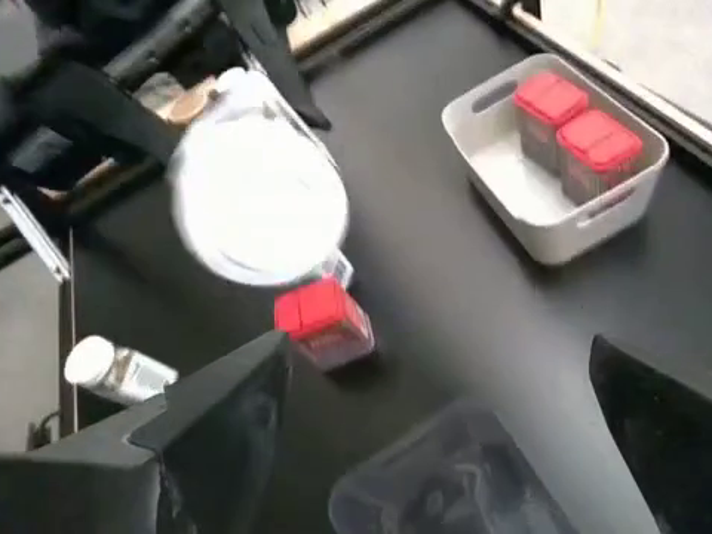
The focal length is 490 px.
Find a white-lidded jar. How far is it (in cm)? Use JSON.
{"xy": [111, 370], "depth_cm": 47.6}
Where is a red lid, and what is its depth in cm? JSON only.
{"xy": [549, 97], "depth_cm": 48.2}
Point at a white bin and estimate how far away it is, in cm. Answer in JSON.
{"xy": [556, 227], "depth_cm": 41.5}
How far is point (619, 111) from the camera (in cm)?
45.0
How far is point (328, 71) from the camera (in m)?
0.785
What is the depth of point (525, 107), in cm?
49.3
